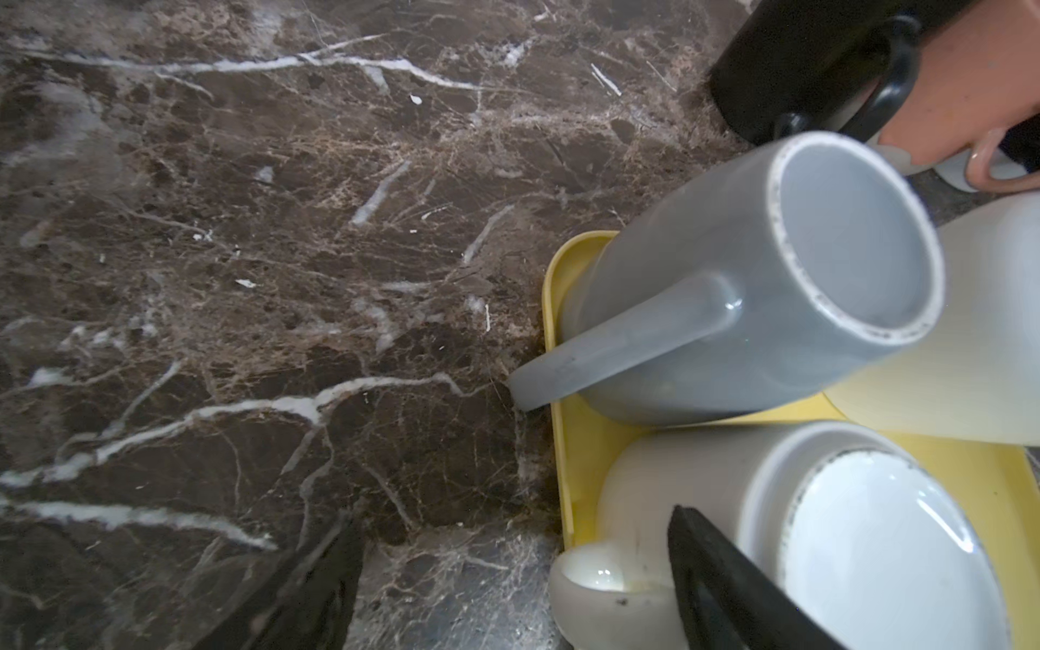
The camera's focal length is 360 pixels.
If you covered the left half of this photo with your hand, would most of the white mug at (818, 497) still be visible?
yes

After spinning the image half a turn, is the black mug at (807, 50) on the right-hand side?
no

Should the camera pan right to bring the handle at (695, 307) to the centre of the shot?
yes

If objects were handed over in order from the top of the image to the bottom, which of the white mug at (818, 497) or the handle would be handed over first?
the handle

Assuming the handle and the black mug at (807, 50) were identical in real size, which would cover fewer pixels, the handle or the black mug at (807, 50)?
the black mug

